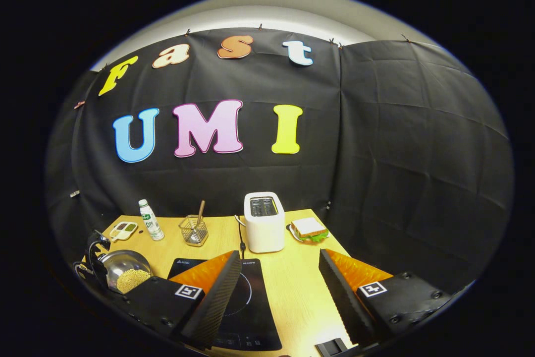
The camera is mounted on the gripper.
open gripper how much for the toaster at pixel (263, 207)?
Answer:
roughly 0.114 m
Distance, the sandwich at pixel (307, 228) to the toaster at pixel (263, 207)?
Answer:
roughly 0.187 m
